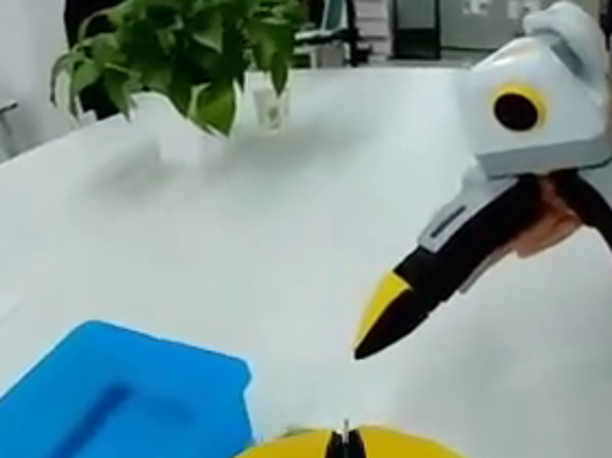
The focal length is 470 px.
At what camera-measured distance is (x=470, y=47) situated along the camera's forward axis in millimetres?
5043

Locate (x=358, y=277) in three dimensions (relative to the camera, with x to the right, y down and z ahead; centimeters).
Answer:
(4.4, 4.1, 38.7)

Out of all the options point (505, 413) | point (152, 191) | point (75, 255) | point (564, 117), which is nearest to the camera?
point (564, 117)

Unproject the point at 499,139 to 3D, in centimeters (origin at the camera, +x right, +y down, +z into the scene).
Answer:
(9.6, -4.5, 21.5)

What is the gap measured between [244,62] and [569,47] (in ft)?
1.672

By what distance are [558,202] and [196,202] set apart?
444mm

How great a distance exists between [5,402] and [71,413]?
50mm

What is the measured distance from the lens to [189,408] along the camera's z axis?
257 mm

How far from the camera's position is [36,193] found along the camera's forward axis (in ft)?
2.213

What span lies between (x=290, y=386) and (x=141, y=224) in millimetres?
324

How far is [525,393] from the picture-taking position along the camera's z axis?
0.806ft

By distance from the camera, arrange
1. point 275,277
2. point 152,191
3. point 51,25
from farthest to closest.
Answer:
point 51,25
point 152,191
point 275,277

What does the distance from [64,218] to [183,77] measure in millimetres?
248

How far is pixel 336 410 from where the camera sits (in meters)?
0.257

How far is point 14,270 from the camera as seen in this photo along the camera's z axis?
44.0 centimetres

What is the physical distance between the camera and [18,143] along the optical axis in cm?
261.5

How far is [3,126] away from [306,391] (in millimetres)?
2976

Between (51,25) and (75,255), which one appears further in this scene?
(51,25)

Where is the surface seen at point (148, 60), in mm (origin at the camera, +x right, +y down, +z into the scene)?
(-220, -230, 582)

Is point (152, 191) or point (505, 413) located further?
point (152, 191)

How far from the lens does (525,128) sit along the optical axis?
20.2 cm

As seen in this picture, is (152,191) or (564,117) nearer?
(564,117)

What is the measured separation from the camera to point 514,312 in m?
0.320
